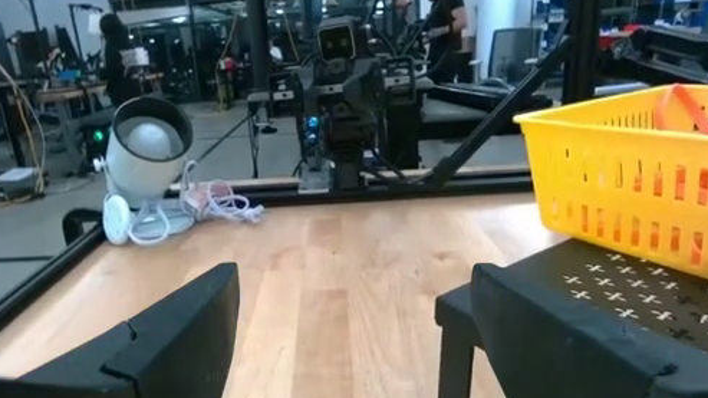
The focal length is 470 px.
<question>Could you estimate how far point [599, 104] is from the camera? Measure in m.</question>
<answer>The depth is 0.260 m.</answer>
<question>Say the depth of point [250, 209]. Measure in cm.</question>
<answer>Its depth is about 70.5 cm.</answer>
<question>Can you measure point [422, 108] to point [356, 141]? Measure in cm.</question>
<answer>It's about 53.9 cm.</answer>
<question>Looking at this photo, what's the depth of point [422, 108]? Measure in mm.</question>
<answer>Somewhere near 1234 mm.</answer>
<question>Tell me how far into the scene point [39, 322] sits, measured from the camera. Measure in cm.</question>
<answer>Somewhere near 44.8 cm.</answer>
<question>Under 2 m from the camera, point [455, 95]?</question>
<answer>Yes.</answer>
